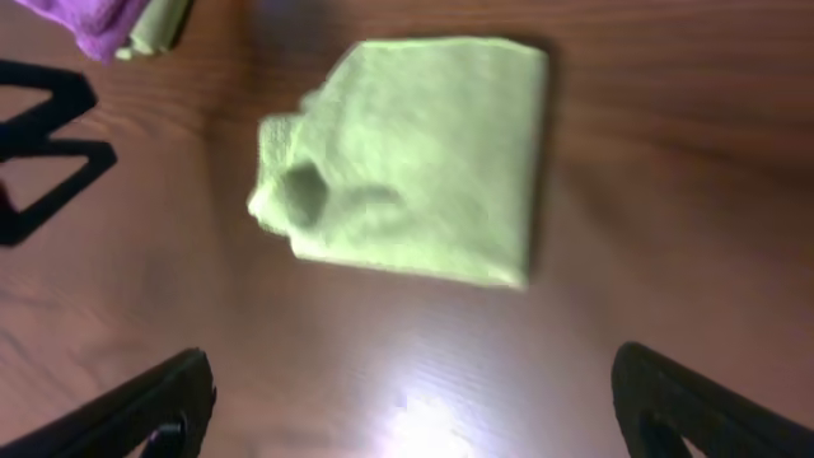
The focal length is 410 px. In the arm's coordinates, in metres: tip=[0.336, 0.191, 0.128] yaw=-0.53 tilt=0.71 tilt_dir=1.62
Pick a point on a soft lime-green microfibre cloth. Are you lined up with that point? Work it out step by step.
Soft lime-green microfibre cloth: at (394, 191)
Spot straight below the gripper: (516, 329)
Offset right in the image ≈ -0.054 m
Offset up in the image ≈ 0.072 m
Image right, in the arm's axes = (cos(yaw), sin(yaw)) = (cos(-0.53), sin(-0.53)) = (0.863, -0.506)
Image up, in the arm's axes = (-sin(yaw), cos(yaw)) = (0.506, 0.863)
Move = offset right × image right + offset up × image up = -0.054 × (0.863, -0.506) + 0.072 × (0.506, 0.863) = (-0.010, 0.089) m
Target = tip + move = (0.336, 0.191) + (-0.010, 0.089) = (0.326, 0.280) m
Distance to move = √((-0.010)² + 0.089²) = 0.090 m
Lined up (within 0.02 m)? 0.090 ≥ 0.02, so no
